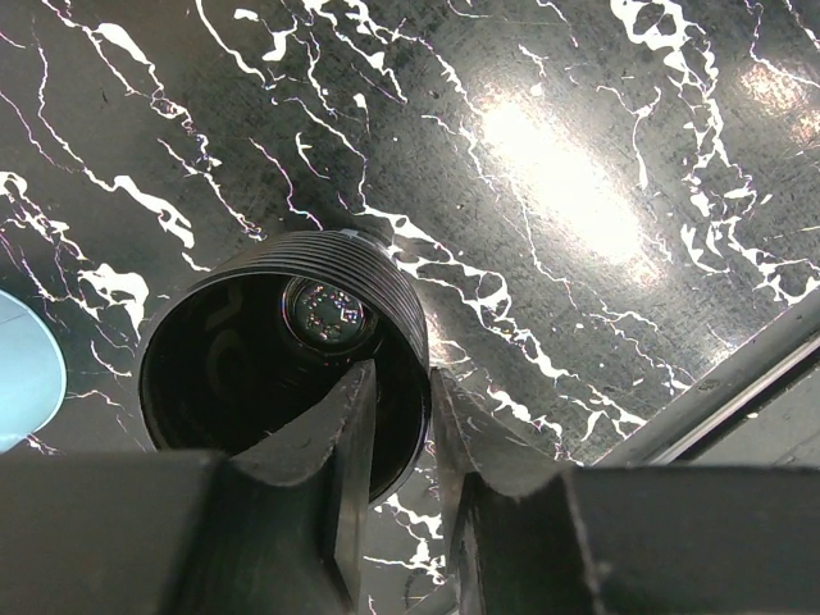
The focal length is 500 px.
Looking through the camera, the pale blue cup at pixel (32, 365) is about 281 mm away.
Horizontally, the pale blue cup at pixel (32, 365) is offset from the gripper to the left.
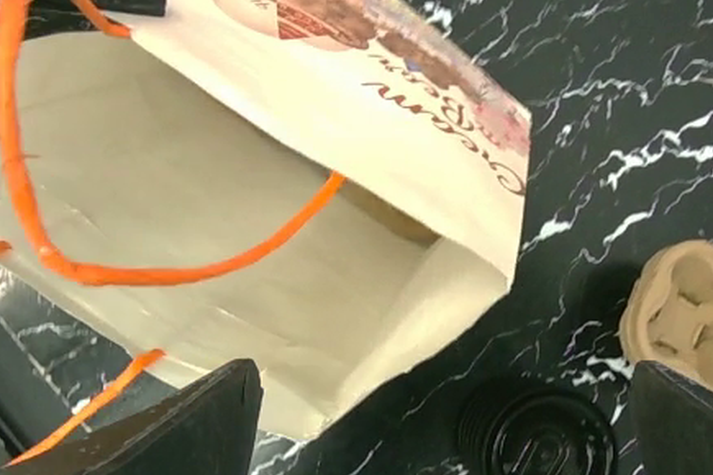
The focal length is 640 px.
Looking through the camera, the black lid at pixel (536, 444) is about 416 mm away.
Horizontally, the black lid at pixel (536, 444) is offset from the gripper to the right.
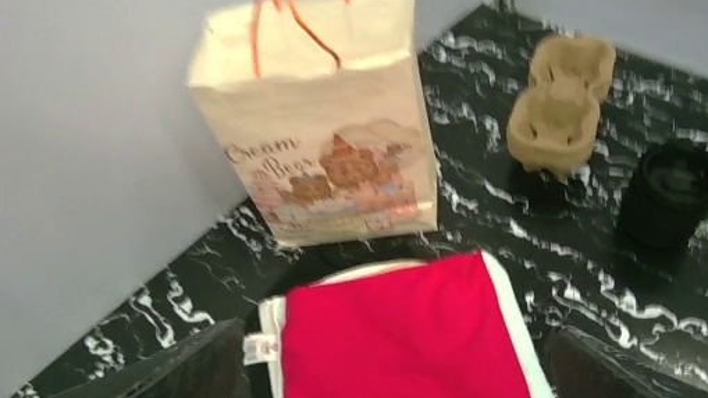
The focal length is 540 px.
Looking through the camera, the bag at pixel (312, 103) is about 509 mm away.
Horizontally, the bag at pixel (312, 103) is offset from the gripper to the left.
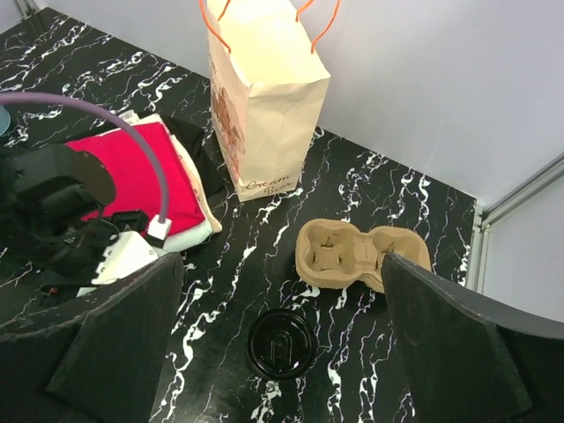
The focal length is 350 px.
Looking through the camera, the bag at pixel (269, 77) is about 429 mm away.
Horizontally, the bag at pixel (269, 77) is offset from the gripper to the left.
